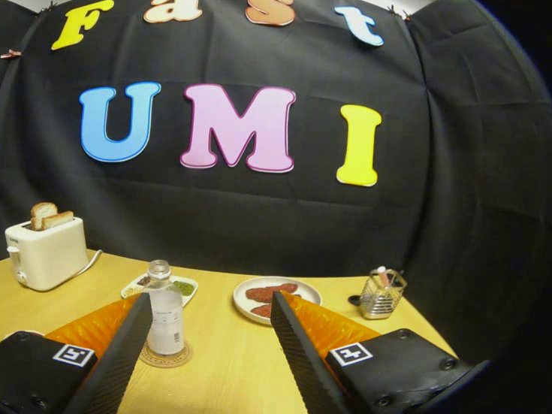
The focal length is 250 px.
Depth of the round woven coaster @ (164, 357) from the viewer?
Estimated at 27.6 centimetres.
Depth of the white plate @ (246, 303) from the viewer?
Estimated at 50.3 centimetres.
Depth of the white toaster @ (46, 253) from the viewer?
Estimated at 35.3 centimetres.
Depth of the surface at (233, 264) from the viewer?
Estimated at 76.6 centimetres.
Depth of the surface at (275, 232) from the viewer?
Estimated at 76.4 centimetres.
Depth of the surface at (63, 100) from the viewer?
Estimated at 57.3 centimetres.
